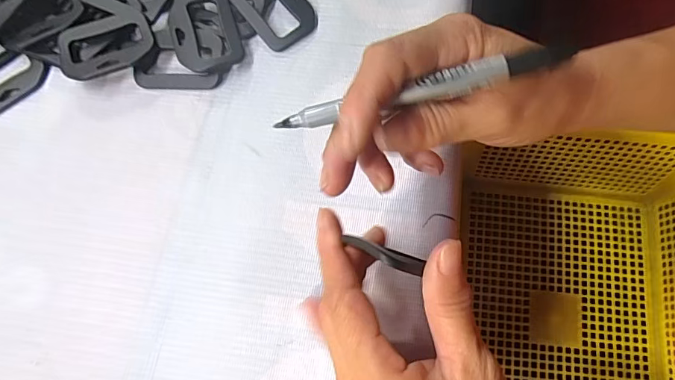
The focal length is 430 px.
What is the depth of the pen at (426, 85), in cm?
17.5
